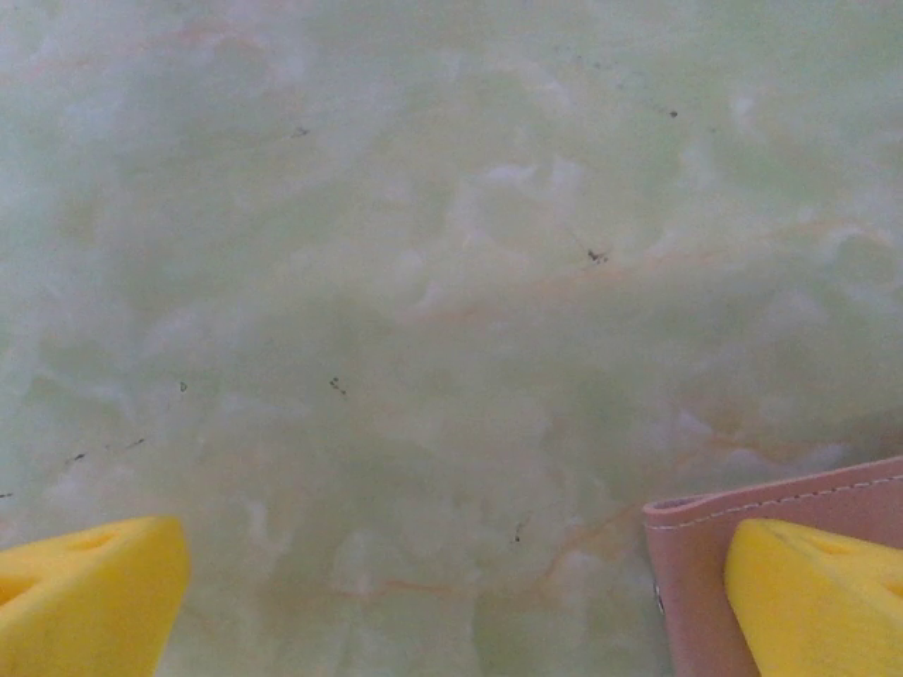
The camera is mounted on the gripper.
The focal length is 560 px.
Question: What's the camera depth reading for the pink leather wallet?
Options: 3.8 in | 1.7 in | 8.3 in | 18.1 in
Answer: 3.8 in

